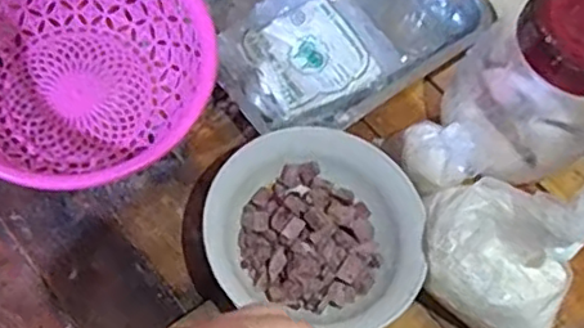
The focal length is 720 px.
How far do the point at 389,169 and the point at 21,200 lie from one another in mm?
331

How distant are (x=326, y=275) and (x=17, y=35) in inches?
15.20

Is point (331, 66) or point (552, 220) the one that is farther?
point (331, 66)

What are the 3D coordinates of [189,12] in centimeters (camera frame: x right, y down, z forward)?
(-9.7, -14.4, 67.6)

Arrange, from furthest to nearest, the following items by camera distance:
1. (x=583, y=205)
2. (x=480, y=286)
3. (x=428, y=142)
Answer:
(x=428, y=142)
(x=480, y=286)
(x=583, y=205)

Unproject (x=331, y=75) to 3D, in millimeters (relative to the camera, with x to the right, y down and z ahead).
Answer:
(36, -85, 704)

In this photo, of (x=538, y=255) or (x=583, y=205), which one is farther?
(x=538, y=255)

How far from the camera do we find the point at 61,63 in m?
0.71

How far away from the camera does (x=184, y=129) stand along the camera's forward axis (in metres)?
0.60

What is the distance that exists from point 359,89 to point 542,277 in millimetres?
233

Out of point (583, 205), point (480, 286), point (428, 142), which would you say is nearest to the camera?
point (583, 205)

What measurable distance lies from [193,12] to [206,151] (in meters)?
0.13

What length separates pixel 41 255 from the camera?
24.70 inches

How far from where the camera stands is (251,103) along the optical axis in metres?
0.69

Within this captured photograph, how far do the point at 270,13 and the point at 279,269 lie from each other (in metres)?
0.26

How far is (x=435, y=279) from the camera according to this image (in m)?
0.62

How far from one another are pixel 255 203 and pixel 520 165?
25.1cm

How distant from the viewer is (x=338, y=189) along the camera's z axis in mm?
681

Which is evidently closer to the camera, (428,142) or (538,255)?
(538,255)

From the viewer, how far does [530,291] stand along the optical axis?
1.977 ft

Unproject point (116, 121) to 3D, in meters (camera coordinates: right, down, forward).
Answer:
(-0.171, -0.041, 0.690)

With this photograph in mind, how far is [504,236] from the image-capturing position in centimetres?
60.6

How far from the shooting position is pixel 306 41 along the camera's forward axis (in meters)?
0.72
